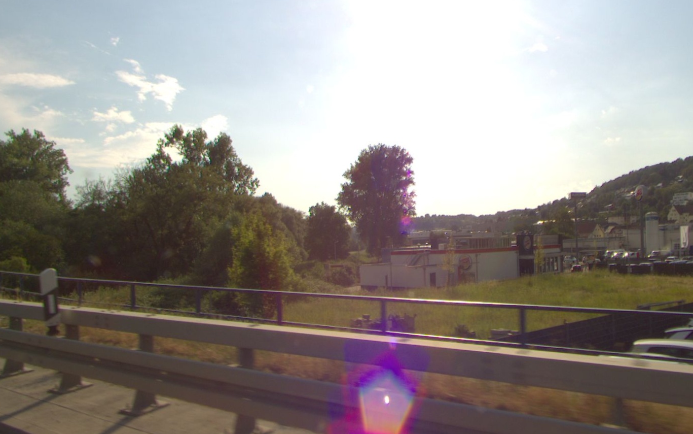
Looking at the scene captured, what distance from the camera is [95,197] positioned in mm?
77361

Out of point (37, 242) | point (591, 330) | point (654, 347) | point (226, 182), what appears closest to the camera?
point (654, 347)

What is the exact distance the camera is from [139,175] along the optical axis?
75.1 m

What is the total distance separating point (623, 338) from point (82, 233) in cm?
6651

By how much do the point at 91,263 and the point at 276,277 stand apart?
192ft

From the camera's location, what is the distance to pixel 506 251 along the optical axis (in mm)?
60145

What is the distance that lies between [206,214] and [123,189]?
14.9 metres

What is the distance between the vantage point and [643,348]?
42.5 ft

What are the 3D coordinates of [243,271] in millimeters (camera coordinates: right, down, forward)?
(-3218, 1678, 16089)

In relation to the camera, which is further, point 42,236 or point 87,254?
point 87,254

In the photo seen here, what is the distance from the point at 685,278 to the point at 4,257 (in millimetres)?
75517

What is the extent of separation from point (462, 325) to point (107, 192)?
68993mm

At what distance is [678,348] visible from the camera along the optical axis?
40.6 feet

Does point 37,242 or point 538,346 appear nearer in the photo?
point 538,346

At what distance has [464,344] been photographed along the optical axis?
16.2 m

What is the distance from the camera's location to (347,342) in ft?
48.0

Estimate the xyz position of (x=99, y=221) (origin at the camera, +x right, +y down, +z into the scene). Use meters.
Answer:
(-33.36, 0.68, 71.60)

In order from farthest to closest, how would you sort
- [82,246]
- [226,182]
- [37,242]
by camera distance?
1. [226,182]
2. [82,246]
3. [37,242]

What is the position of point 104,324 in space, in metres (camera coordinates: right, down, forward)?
(-2.27, 0.98, 4.91)

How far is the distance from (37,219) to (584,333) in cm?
7307

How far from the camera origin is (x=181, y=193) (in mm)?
72757

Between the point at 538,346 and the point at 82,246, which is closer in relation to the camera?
the point at 538,346

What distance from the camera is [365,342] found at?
594 inches
